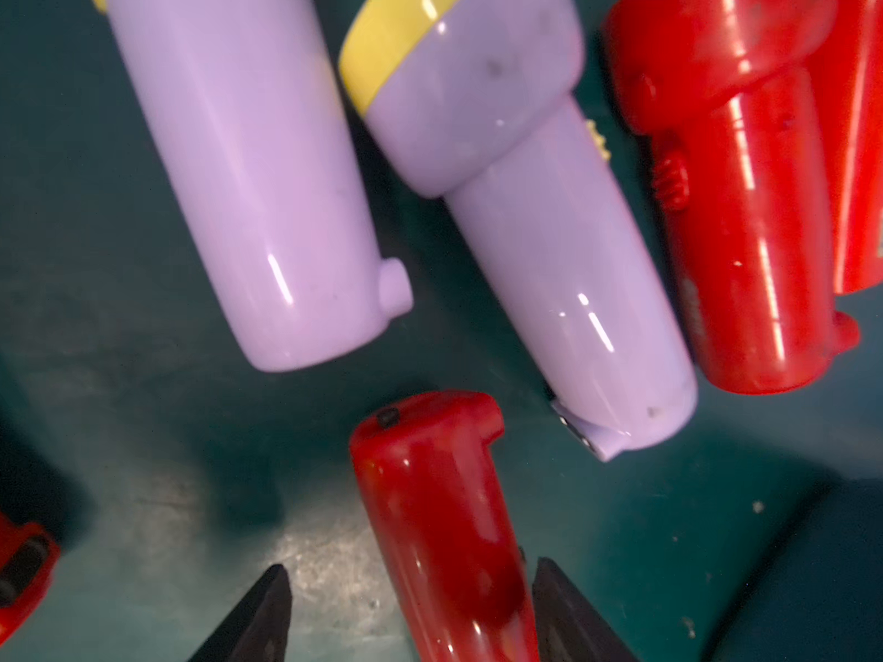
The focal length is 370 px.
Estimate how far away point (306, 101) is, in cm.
6.6
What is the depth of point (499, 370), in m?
0.121
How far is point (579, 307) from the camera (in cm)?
8.6
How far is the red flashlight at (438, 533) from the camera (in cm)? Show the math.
True size ≈ 3.3 cm
Edges: (379, 543), (510, 522)
Size in the image = sqrt((510 - 379)^2 + (543 - 522)^2) = 133 px
Depth = focal length * true size / size in the image = 370 * 3.3 / 133 = 9.2 cm
